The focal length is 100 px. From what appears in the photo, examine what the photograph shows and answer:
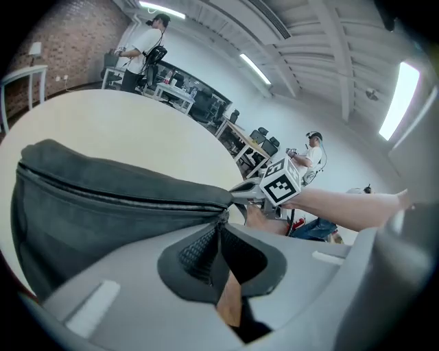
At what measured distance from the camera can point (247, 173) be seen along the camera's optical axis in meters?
2.876

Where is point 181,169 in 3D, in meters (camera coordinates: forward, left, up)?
(0.315, 0.117, 0.012)

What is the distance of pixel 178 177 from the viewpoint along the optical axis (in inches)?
11.27

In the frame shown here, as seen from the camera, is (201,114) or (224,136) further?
(224,136)

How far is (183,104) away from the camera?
8.730ft

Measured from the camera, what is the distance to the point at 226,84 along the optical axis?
3.216 meters

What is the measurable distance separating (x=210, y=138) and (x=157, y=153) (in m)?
0.405

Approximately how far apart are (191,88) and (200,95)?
4.957 feet

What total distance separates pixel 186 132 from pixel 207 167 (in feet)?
0.846

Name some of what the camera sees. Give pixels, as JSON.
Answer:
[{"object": "zipper", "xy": [142, 201]}]

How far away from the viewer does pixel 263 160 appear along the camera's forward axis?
86.97 inches

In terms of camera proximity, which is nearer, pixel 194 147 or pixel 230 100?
pixel 194 147

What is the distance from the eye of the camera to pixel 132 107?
377mm

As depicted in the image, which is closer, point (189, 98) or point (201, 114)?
point (189, 98)

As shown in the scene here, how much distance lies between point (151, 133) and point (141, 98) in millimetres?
464

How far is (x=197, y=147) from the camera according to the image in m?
0.471

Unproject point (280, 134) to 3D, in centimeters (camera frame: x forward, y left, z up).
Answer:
(283.8, -189.3, 122.8)

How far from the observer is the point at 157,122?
421mm
